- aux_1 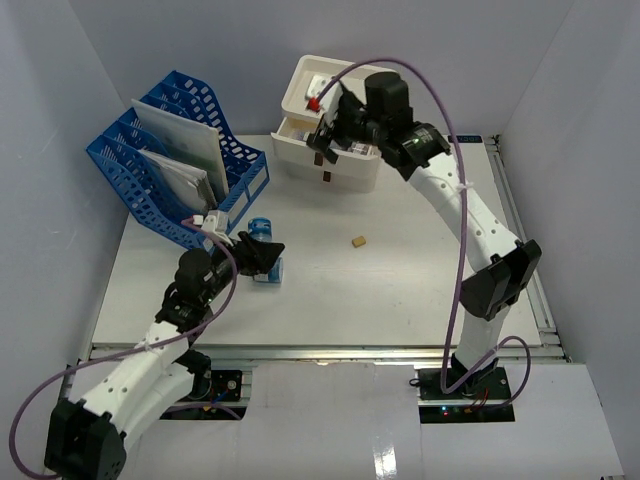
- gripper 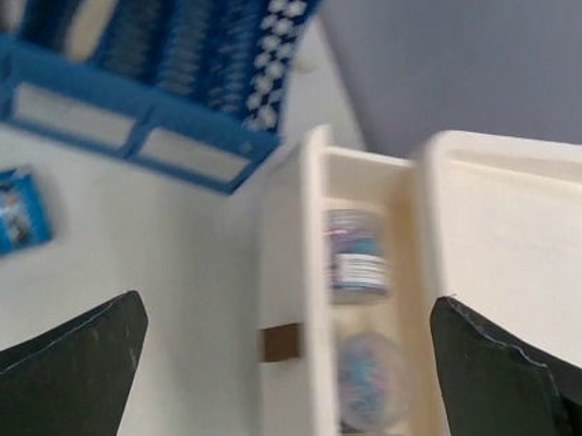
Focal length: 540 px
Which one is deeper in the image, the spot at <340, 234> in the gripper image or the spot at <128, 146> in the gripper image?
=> The spot at <128, 146> in the gripper image
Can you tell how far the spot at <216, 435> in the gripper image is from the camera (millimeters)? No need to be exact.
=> 479 mm
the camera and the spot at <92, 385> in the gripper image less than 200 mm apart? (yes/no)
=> Yes
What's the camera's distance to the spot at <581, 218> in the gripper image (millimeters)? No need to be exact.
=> 413 mm
